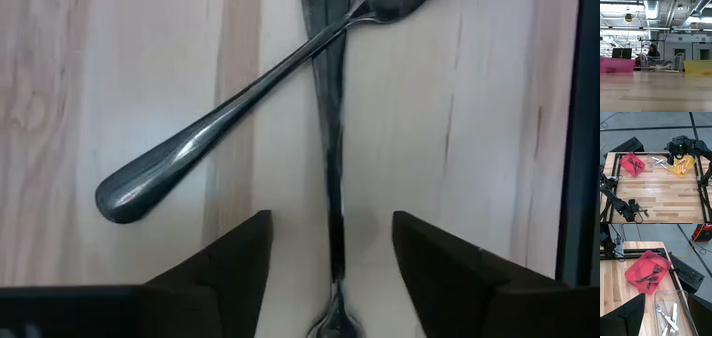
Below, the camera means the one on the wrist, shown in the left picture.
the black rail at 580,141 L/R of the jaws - right
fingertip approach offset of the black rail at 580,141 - 2cm
